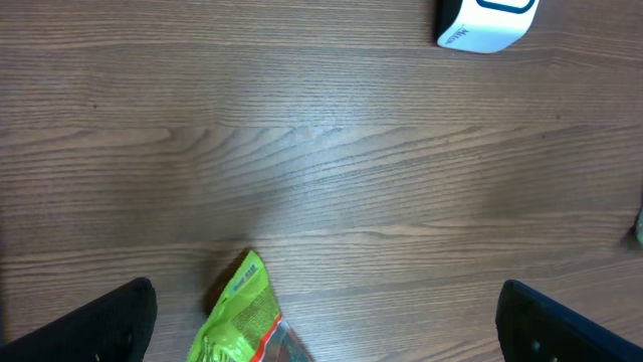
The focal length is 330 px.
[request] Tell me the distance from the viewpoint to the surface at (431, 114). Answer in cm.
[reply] Approx. 40.4 centimeters.
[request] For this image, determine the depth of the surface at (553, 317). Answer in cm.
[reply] Approx. 7.1 centimeters.
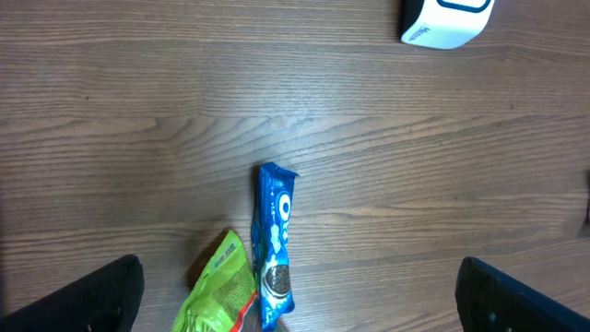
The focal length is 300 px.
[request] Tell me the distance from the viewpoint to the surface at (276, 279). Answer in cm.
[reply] Approx. 33.1 centimeters.
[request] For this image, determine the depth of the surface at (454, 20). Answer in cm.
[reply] Approx. 34.6 centimeters.
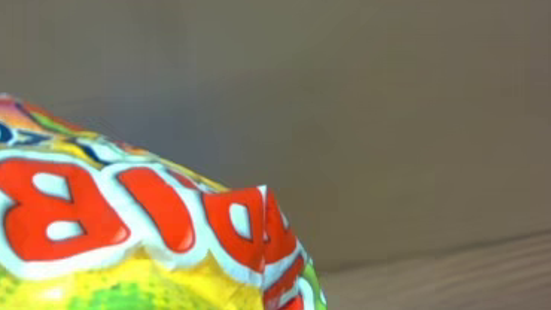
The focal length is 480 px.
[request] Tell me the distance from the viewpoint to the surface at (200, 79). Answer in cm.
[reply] Approx. 30.0 centimeters.
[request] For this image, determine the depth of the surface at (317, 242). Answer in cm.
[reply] Approx. 47.1 centimeters.
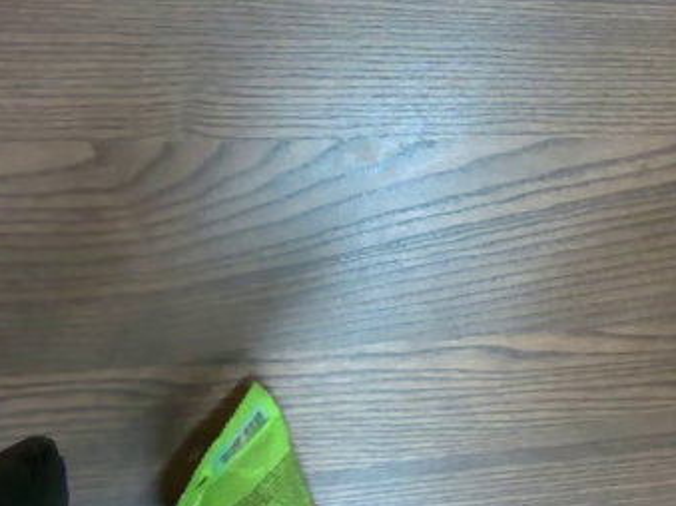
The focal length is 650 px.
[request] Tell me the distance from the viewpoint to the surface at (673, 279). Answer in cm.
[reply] Approx. 40.1 centimeters.
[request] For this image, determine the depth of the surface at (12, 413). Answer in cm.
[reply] Approx. 35.6 centimeters.
